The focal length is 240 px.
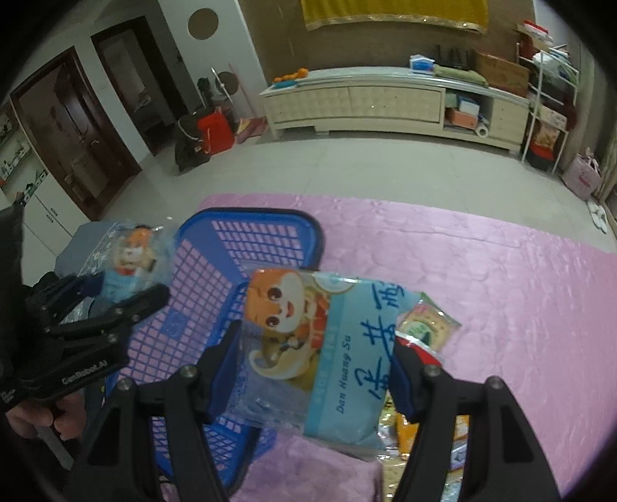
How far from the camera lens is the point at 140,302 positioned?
122 mm

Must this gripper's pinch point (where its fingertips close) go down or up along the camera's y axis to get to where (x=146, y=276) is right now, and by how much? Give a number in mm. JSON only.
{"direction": "up", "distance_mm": 27}

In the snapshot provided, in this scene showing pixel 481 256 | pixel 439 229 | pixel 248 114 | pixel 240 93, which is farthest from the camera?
pixel 248 114

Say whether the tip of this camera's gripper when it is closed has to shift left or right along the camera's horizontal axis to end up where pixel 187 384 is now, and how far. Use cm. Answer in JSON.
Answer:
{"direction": "left", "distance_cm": 4.1}

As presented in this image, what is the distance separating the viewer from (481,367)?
0.205 meters

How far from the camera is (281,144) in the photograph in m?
1.466

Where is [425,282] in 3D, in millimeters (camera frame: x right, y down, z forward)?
(154, 26, 285)

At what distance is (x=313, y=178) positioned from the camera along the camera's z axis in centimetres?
116.7

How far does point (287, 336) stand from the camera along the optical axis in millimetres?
93

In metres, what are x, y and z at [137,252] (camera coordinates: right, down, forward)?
(-0.121, -0.007, 0.133)

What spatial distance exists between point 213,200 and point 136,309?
0.429 meters

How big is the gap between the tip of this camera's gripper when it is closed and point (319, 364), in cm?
4.2

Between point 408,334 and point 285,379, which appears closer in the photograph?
point 285,379

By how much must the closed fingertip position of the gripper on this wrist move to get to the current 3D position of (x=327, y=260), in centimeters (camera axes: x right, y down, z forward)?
(2.4, -4.0, 20.8)

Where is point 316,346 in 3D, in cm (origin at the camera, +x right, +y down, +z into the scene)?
(0.3, 3.3, 9.1)

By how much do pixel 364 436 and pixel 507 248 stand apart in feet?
1.196

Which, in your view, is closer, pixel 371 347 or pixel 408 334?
pixel 371 347

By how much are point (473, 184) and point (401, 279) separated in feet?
3.422

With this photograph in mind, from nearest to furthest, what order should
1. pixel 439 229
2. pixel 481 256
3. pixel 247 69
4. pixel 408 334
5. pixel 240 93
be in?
pixel 408 334
pixel 481 256
pixel 439 229
pixel 247 69
pixel 240 93

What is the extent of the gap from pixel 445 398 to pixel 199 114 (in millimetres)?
1997

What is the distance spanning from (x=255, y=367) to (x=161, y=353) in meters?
0.217

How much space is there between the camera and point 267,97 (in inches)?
48.27

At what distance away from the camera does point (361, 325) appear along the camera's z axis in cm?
9.0

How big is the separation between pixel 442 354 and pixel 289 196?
0.366 metres

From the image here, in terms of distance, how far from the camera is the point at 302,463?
191mm

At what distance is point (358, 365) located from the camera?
0.086 m

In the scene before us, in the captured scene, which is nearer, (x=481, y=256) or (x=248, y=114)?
(x=481, y=256)
